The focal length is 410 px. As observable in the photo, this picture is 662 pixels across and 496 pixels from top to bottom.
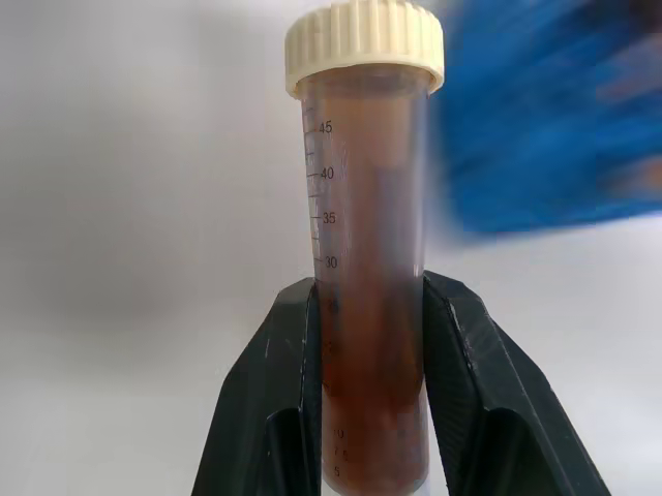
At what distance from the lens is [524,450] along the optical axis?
2.19 inches

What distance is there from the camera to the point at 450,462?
68mm

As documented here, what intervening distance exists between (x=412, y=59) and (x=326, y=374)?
0.064m

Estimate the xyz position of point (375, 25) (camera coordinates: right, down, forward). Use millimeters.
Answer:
(8, -39, 70)

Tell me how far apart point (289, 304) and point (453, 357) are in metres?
0.032

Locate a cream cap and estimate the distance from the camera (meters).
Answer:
[364,47], 0.070 meters

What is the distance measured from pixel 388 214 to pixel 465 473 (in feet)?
0.149

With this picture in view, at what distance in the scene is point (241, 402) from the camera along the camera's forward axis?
6.1cm

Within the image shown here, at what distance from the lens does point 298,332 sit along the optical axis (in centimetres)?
7.1

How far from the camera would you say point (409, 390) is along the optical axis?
3.32 inches

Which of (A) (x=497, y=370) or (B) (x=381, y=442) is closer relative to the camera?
(A) (x=497, y=370)

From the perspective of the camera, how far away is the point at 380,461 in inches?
3.39

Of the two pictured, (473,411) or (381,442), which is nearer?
(473,411)

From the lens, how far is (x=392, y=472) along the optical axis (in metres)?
0.087

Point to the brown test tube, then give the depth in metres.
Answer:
(368, 259), 0.079 metres

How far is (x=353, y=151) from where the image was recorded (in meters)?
0.076

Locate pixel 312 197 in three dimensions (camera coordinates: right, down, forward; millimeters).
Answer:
(-3, -11, 83)

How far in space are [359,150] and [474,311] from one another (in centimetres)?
3.6
